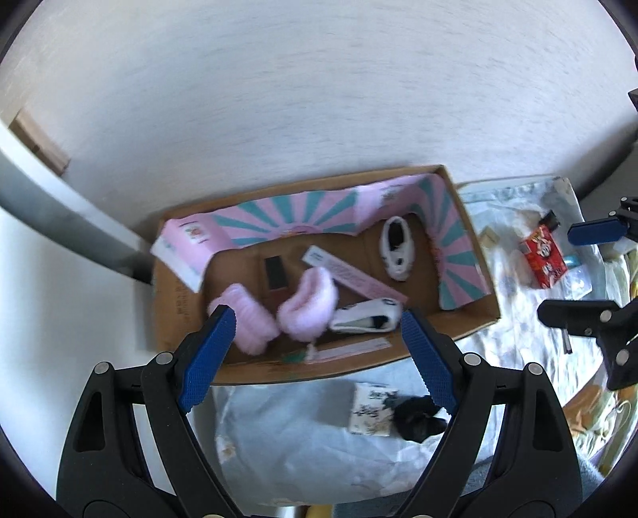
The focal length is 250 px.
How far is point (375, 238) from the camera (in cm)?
34.4
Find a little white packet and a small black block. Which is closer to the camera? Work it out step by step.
Little white packet: pixel (373, 411), depth ≈ 26.7 cm
Small black block: pixel (276, 272), depth ≈ 33.1 cm
Compare the depths: 26.7 < 33.1
Answer: little white packet
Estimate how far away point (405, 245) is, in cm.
30.3
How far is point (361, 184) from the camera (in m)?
0.261
